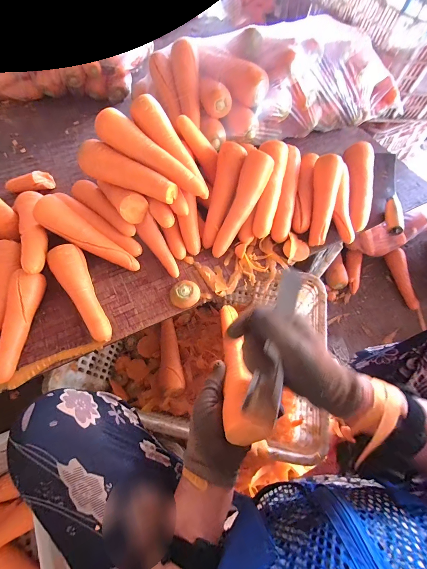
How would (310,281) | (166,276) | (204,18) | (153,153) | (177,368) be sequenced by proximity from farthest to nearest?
(204,18) → (177,368) → (310,281) → (166,276) → (153,153)

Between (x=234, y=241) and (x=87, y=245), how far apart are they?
0.28 metres

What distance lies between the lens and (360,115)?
61.8 centimetres

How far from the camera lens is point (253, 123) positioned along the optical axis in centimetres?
54.3

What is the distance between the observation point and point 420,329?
32.06 inches

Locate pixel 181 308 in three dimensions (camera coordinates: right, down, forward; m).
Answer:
(-0.058, 0.043, 0.476)

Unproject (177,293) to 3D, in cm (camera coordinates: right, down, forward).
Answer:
(-6.6, 1.5, 47.7)

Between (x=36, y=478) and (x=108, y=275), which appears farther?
(x=108, y=275)

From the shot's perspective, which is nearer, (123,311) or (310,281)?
(123,311)

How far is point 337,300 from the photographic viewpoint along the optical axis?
856 millimetres

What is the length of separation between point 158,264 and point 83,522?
1.234ft

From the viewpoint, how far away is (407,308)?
843 millimetres

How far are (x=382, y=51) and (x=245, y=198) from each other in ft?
1.91

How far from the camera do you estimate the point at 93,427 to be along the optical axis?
0.33 metres

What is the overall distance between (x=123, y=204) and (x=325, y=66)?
0.50m

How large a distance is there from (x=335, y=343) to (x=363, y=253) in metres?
0.33

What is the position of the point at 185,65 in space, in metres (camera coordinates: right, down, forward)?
(-0.056, -0.432, 0.518)

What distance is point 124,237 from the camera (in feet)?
1.66

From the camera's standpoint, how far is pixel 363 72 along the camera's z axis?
56.4 cm

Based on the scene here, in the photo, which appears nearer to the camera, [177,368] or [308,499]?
[308,499]

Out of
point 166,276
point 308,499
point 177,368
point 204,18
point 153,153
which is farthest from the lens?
point 204,18

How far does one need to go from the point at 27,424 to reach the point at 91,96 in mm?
841

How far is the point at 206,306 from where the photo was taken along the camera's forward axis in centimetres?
80.0
